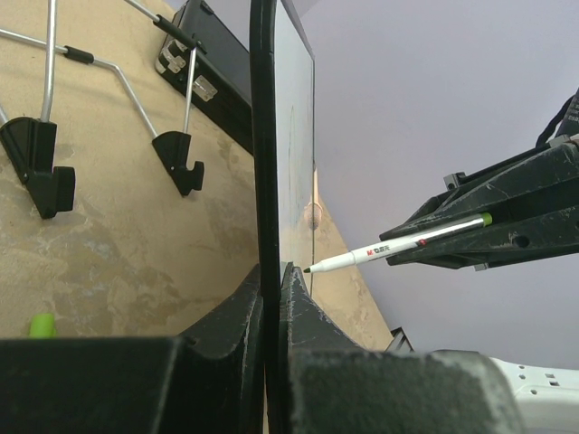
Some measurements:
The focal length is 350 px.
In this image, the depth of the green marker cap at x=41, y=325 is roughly 21cm.
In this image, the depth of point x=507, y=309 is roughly 63cm.
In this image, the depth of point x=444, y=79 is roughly 67cm.
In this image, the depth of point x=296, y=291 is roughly 11cm.
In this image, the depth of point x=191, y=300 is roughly 32cm.
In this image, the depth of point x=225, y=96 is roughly 50cm.
